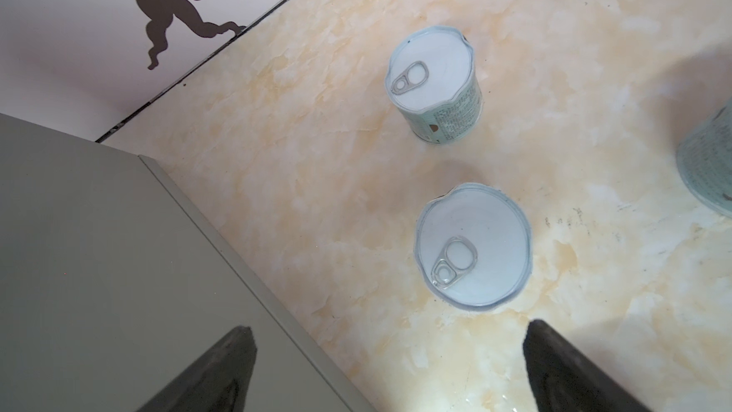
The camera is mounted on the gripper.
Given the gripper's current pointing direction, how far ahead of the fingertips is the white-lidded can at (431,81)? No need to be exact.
168 mm
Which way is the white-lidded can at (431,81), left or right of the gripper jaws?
right
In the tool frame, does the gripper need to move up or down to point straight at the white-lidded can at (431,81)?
up
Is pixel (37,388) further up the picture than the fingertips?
no
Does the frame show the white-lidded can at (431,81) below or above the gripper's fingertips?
above
